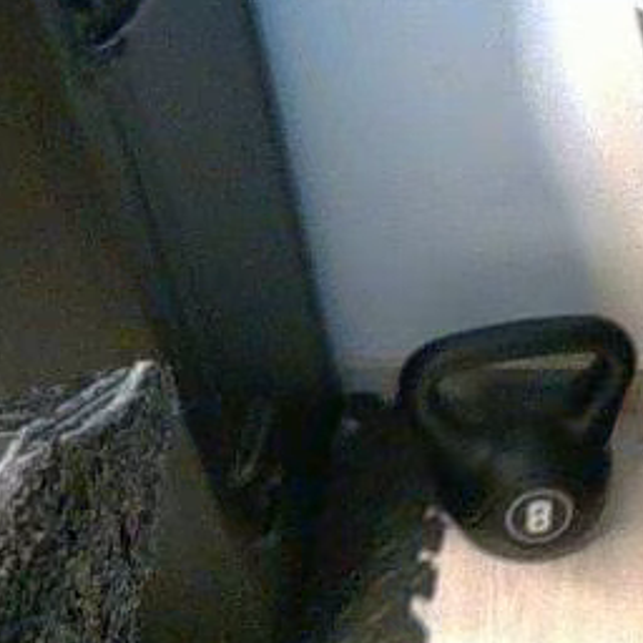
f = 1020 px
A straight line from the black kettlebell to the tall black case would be 496 mm long.
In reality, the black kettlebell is 167 mm wide.
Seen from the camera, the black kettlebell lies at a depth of 896 mm.
